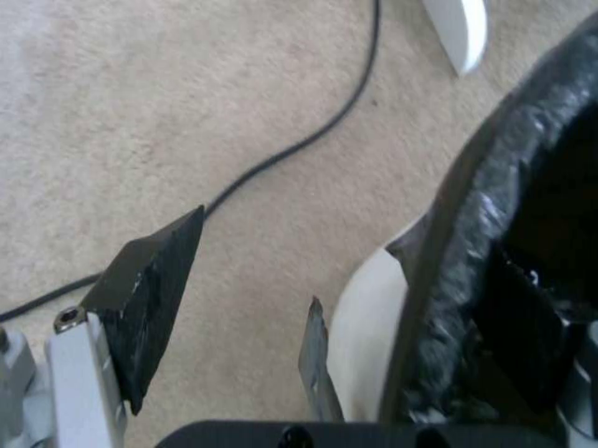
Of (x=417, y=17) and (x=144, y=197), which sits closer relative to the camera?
(x=144, y=197)

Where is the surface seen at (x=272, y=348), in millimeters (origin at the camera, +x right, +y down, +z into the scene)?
(-29, 98, 318)

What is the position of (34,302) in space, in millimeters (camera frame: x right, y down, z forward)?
(-248, 56, 281)

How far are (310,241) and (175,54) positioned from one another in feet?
0.699

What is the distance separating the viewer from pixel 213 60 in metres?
0.336

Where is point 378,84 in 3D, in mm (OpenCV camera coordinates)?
(90, -121, 355)

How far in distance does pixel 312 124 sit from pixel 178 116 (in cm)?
14.4

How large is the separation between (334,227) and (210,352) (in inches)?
6.38

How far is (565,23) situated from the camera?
392mm

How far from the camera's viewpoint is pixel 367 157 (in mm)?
343

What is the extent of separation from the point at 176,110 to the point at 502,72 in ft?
1.273

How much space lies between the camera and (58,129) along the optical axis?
0.309 m

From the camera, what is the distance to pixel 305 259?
325mm

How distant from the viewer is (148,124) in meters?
0.318

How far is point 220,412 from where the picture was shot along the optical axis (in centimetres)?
30.8

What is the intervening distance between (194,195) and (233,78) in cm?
10.7

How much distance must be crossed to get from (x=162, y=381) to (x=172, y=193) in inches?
5.58

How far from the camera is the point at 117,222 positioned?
300 mm

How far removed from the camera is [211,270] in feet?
1.036

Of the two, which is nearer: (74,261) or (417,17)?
(74,261)
